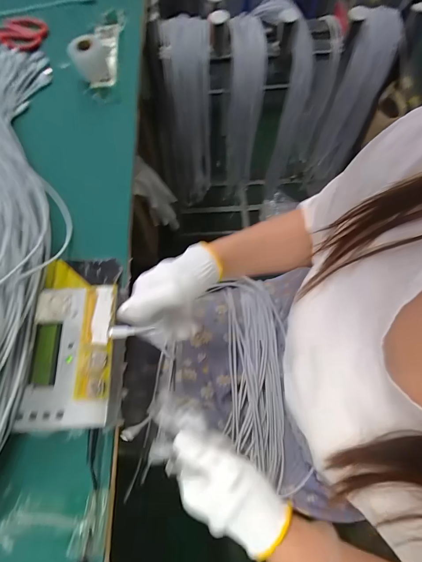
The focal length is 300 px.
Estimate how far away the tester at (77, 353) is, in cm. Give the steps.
Edges: (65, 288), (65, 431)
Real size ≈ 15.0 cm
Size in the image = 431 − 288 = 143 px
Distance from the camera = focal length × real size ÷ size in the image = 300 × 15.0 ÷ 143 = 31.5 cm
